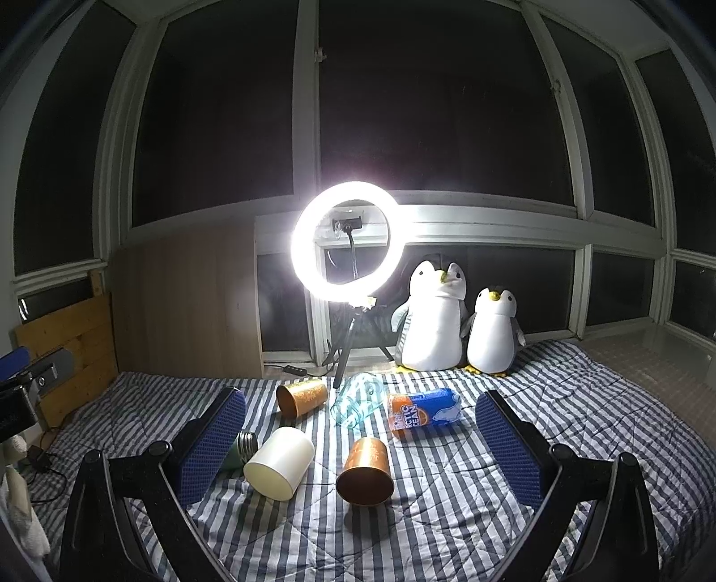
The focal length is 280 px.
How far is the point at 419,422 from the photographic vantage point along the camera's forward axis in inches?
17.81

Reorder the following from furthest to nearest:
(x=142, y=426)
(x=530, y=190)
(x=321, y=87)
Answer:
(x=530, y=190) → (x=321, y=87) → (x=142, y=426)

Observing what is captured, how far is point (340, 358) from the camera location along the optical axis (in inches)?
26.59

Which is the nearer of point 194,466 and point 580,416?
point 194,466

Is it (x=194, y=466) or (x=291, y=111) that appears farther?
(x=291, y=111)

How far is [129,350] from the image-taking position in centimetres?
67.0

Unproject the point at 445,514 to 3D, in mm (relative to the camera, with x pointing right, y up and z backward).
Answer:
(116, -274, -281)

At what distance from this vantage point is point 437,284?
66.1cm

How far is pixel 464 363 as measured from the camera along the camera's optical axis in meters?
0.699

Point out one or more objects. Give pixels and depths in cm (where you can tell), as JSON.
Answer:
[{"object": "clear glass jar", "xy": [358, 400]}, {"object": "copper cup", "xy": [366, 472], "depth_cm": 31.2}, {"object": "tripod", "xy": [345, 242]}, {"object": "blue-orange can", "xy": [424, 409], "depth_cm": 45.1}]

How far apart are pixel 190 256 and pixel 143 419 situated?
45.4cm

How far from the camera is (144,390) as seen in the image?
573mm

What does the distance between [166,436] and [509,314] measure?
32.63 inches

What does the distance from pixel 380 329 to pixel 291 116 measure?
0.689 meters

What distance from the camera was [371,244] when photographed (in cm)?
70.6

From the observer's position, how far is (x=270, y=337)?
2.705 feet

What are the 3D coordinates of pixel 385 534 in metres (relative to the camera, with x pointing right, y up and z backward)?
(0.033, -0.284, -0.262)

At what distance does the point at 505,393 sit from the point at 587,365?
26.2 cm
